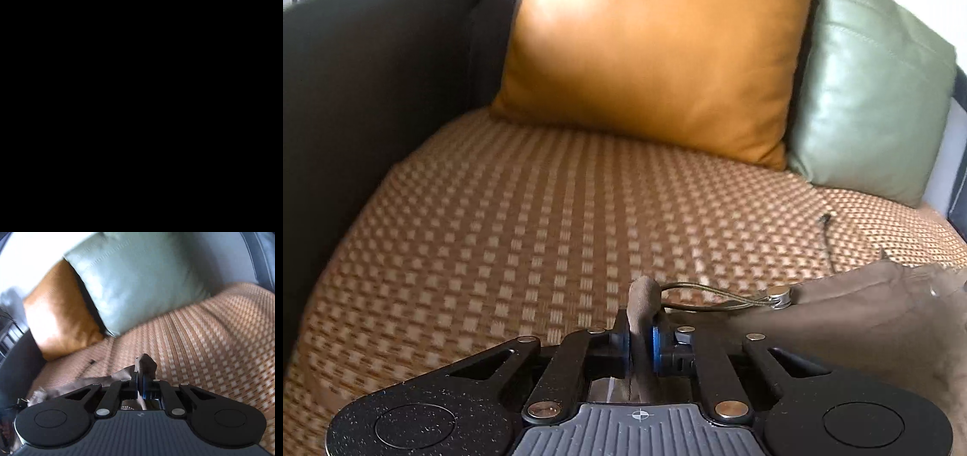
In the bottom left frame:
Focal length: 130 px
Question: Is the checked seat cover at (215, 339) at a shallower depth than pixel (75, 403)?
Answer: no

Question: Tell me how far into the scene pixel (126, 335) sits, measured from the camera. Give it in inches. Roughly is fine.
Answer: Depth: 17 in.

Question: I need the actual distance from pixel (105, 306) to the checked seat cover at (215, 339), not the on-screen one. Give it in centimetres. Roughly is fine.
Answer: roughly 37 cm

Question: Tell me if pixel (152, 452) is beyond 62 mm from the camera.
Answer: no

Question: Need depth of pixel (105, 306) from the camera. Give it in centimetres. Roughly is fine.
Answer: Pixel (105, 306) sits about 43 cm away.

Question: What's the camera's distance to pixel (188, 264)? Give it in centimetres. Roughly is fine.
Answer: 34 cm.

